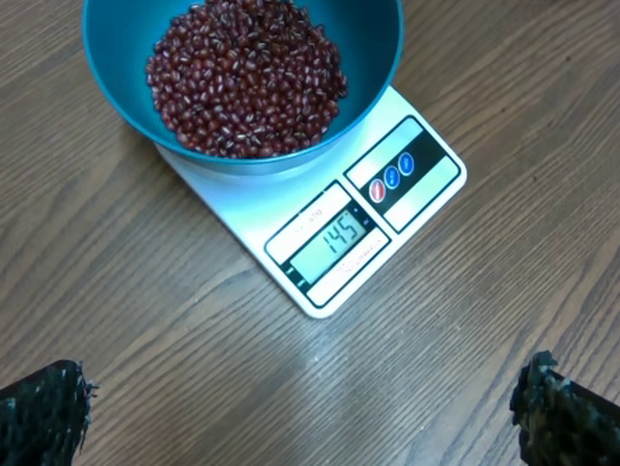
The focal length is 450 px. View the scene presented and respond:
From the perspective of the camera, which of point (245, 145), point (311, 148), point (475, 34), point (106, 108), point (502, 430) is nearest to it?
point (311, 148)

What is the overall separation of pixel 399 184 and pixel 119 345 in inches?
8.30

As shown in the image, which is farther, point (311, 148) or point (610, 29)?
point (610, 29)

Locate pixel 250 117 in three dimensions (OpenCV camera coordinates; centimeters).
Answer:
(-3.6, -6.9, 27.1)

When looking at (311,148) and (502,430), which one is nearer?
(311,148)

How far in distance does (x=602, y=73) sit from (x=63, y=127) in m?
0.418

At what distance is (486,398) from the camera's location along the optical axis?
297mm

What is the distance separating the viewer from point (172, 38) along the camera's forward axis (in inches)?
11.19

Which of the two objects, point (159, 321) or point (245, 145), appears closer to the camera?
point (245, 145)

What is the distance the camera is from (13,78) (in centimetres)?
32.5

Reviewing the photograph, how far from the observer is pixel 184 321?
29.4cm

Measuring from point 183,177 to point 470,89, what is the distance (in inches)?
8.94

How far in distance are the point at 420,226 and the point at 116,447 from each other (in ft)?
0.776

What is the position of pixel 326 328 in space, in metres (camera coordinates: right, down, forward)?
(0.011, 0.063, 0.300)

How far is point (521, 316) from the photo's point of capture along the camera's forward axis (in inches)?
12.25

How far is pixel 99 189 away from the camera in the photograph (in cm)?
31.1

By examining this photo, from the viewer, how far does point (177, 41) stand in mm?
282

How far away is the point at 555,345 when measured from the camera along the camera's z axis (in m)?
0.308

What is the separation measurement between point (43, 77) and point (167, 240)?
0.156 meters

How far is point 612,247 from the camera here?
1.075 ft

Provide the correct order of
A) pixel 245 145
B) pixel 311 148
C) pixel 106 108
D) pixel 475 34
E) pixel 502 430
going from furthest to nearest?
pixel 475 34 > pixel 106 108 > pixel 502 430 > pixel 245 145 > pixel 311 148

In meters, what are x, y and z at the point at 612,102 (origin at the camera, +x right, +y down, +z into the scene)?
(0.241, -0.104, 0.356)

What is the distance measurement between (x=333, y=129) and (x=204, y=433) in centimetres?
20.5
